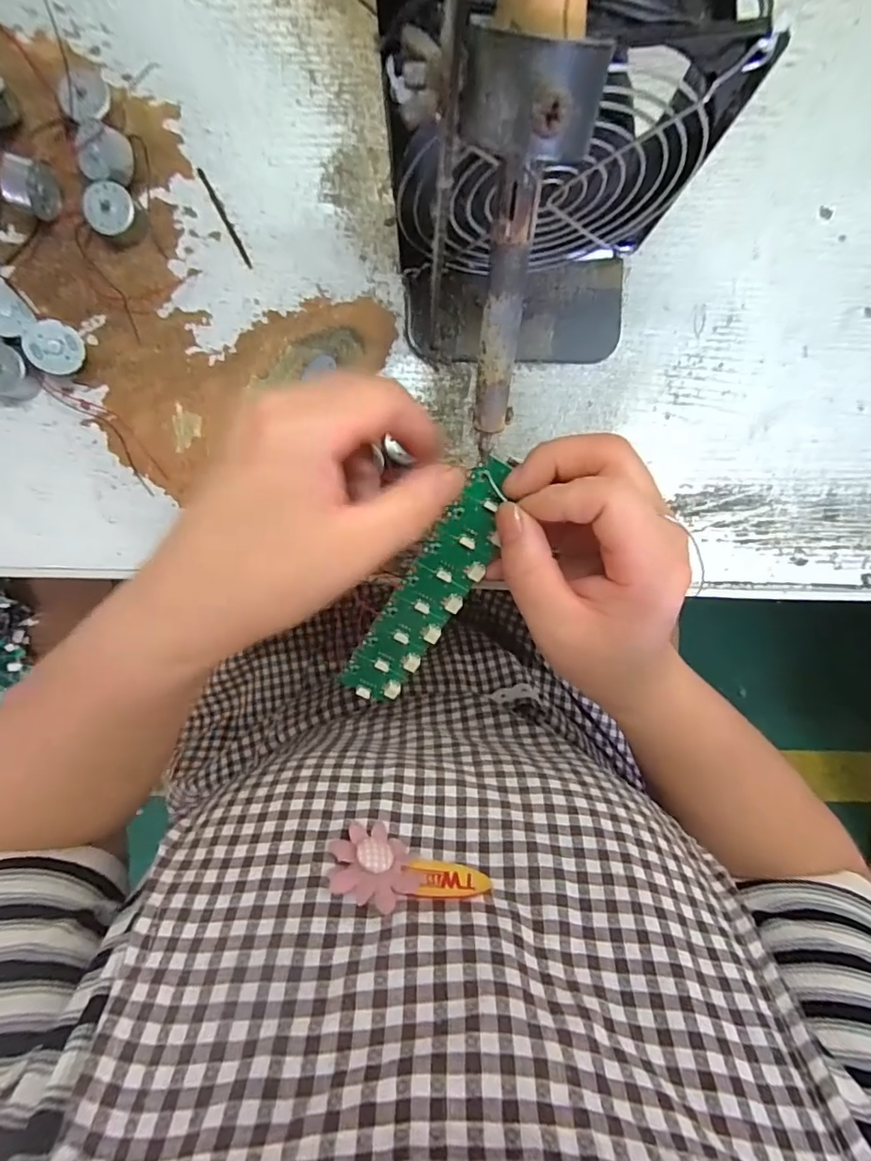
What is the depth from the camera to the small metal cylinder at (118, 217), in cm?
25.5
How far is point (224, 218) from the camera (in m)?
0.260
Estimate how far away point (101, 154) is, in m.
0.243
